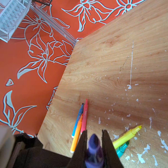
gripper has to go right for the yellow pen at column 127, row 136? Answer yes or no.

Yes.

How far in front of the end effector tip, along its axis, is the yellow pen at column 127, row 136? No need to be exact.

Around 8 cm to go.

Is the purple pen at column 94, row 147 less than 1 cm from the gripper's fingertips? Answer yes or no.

No.

